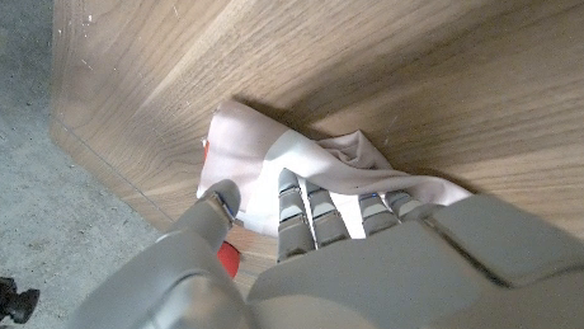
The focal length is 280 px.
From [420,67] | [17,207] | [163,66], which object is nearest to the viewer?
[420,67]

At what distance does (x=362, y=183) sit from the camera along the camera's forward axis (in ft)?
0.520

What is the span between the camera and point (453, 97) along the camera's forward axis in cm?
14.6

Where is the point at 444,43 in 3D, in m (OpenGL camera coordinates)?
(0.070, 0.051, -0.131)

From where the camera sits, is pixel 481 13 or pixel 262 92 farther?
pixel 262 92

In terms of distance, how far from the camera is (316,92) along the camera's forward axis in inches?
7.32

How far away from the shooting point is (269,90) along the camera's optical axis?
8.10 inches

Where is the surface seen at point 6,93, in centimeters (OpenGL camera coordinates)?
(-75.1, 17.2, -74.7)

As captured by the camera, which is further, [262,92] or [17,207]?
[17,207]

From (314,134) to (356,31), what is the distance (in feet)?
0.269

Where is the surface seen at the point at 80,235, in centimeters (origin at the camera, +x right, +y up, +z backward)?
(-58.6, -18.1, -78.0)

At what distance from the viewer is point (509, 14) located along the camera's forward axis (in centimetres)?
11.3

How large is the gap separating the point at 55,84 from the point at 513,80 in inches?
21.52

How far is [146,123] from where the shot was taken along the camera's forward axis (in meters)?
0.352

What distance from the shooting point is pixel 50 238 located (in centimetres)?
74.3

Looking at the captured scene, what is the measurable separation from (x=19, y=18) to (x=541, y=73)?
113.3 cm

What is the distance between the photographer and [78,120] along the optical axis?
0.492 meters

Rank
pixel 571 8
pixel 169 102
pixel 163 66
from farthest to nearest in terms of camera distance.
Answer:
pixel 169 102 > pixel 163 66 > pixel 571 8

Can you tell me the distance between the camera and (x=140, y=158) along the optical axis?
1.508 ft

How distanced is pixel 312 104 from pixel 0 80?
0.967m

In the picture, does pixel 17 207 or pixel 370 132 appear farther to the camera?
pixel 17 207

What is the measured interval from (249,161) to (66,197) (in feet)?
2.744

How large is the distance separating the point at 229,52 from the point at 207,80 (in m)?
0.043
